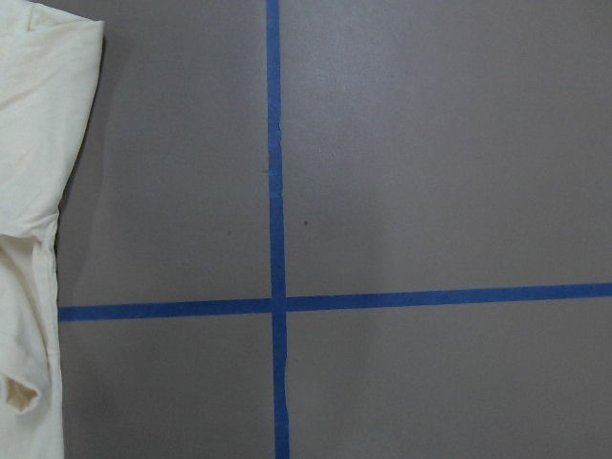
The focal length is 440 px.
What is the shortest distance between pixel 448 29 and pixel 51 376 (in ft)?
1.242

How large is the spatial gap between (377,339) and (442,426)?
0.073 meters

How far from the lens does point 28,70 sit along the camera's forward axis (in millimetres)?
313

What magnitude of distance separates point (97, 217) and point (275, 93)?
0.513ft

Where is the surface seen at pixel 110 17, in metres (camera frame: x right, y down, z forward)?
(-0.148, -0.158, 0.331)

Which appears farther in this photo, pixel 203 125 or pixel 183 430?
pixel 203 125

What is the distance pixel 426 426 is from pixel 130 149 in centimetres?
28.4

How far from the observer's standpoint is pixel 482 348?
0.311 meters

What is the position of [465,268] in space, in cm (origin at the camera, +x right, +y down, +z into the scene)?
(11.3, 2.9, 31.8)

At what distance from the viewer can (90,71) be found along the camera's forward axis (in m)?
0.314

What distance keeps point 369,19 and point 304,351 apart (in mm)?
253

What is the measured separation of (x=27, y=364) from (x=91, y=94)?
18.9 centimetres

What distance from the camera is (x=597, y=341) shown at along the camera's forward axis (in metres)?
0.315

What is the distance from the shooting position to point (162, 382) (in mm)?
299

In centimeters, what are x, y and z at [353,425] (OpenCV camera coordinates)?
(3.1, 13.4, 30.1)

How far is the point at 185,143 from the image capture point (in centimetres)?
32.1

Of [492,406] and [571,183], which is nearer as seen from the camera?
[492,406]

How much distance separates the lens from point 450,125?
1.086 feet

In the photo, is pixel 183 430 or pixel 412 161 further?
pixel 412 161

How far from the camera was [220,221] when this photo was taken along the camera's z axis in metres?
0.315

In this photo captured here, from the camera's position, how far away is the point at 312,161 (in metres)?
0.323
